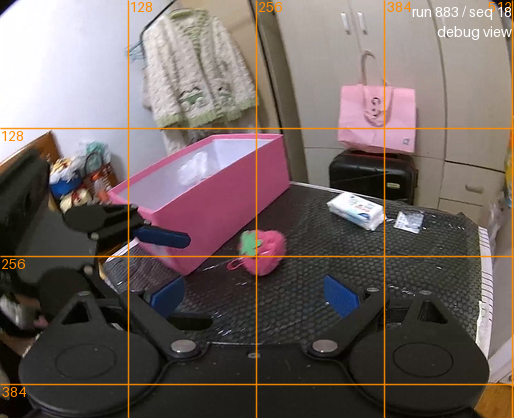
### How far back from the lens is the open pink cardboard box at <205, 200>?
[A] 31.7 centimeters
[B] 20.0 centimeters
A

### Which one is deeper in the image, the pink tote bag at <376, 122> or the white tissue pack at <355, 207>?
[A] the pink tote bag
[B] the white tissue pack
A

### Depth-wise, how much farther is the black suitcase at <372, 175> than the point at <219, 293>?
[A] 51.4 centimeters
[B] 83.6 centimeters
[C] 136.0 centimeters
A

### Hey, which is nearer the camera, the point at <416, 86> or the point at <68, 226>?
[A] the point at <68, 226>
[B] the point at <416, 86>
A

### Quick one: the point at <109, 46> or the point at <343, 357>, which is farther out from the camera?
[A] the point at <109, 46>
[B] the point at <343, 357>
A

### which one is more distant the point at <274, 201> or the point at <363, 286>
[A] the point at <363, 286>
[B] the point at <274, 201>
B

